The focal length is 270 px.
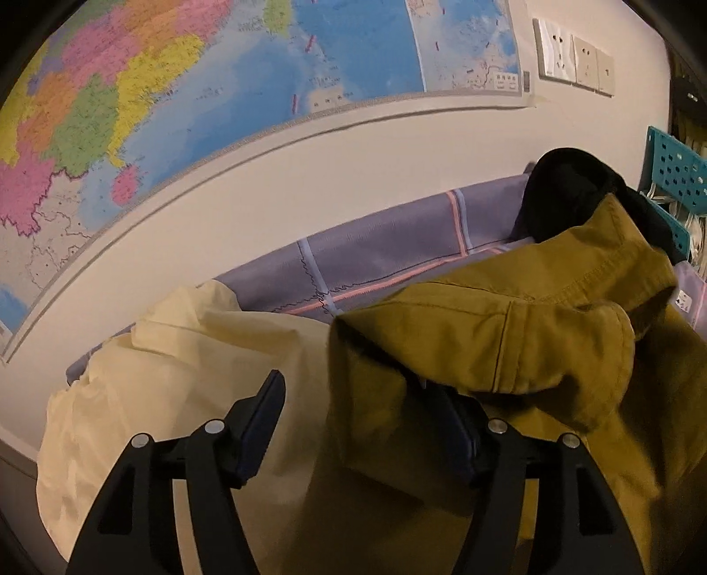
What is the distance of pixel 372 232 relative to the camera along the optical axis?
24.1 centimetres

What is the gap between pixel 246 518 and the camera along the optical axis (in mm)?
95

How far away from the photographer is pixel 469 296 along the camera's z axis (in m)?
0.088

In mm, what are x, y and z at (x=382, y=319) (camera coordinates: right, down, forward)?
(10, 4, 88)

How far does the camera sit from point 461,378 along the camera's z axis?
81 millimetres

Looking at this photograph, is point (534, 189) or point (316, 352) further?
point (534, 189)

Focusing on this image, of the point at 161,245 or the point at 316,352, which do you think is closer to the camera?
the point at 316,352

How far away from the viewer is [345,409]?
100mm

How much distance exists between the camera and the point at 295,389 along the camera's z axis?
137 millimetres

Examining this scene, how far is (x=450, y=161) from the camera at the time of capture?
0.734 feet

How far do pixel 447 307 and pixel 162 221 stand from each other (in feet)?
0.692

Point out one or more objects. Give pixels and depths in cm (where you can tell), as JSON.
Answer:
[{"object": "black garment", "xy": [570, 195], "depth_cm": 20.0}, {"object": "purple plaid sheet", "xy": [388, 247], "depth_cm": 24.7}, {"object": "teal perforated basket", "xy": [675, 177]}, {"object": "wall map", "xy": [176, 110], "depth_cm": 12.1}, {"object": "pale yellow garment", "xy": [176, 375], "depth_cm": 13.3}, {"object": "olive shirt", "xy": [508, 353], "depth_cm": 7.7}]

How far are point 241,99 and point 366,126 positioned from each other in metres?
0.098

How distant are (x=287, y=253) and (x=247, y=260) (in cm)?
3.7

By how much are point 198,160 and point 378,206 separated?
0.159 m

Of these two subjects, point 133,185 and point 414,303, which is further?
point 133,185

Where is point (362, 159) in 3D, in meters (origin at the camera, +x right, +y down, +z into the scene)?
(0.009, -0.120, 0.200)

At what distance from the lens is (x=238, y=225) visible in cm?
20.0
